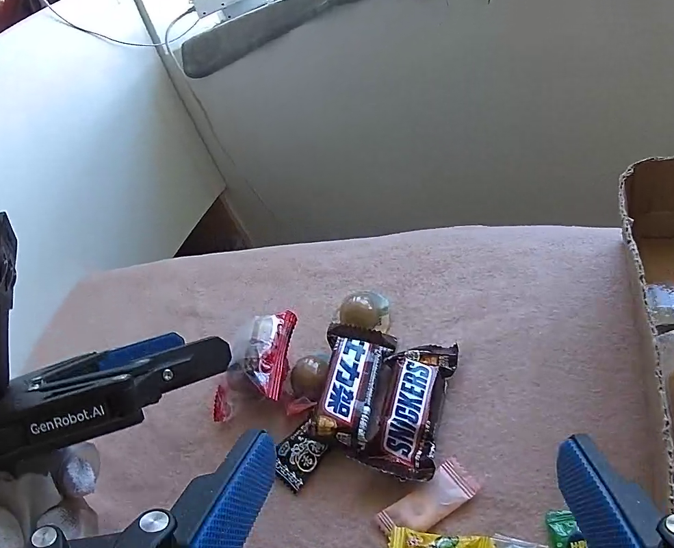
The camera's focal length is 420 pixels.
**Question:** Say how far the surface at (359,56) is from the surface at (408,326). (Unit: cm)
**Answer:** roughly 50 centimetres

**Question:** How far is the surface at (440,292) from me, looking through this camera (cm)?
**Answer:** roughly 27 centimetres

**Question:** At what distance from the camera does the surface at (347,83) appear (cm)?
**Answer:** roughly 63 centimetres

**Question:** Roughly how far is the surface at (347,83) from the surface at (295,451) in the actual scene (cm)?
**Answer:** roughly 58 centimetres

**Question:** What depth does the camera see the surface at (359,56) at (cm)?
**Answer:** roughly 59 centimetres

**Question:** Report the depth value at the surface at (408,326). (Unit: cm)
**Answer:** roughly 26 centimetres

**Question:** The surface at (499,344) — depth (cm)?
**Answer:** roughly 22 centimetres

